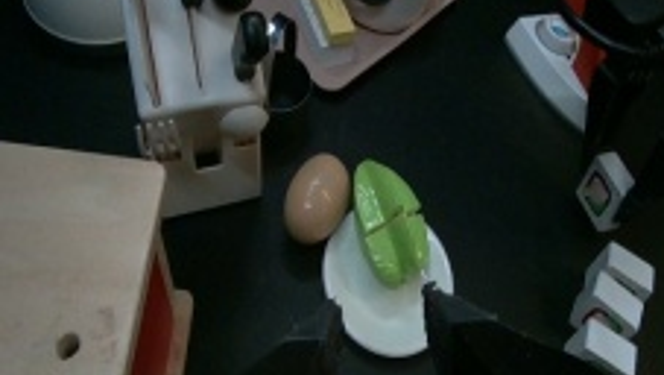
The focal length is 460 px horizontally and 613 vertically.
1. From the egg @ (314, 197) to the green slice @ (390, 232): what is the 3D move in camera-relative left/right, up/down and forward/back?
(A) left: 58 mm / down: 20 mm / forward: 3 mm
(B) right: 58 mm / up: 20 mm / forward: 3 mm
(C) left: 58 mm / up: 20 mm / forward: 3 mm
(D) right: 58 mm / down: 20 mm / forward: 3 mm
D
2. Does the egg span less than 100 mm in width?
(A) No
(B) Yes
B
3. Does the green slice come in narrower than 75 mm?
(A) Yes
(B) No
A
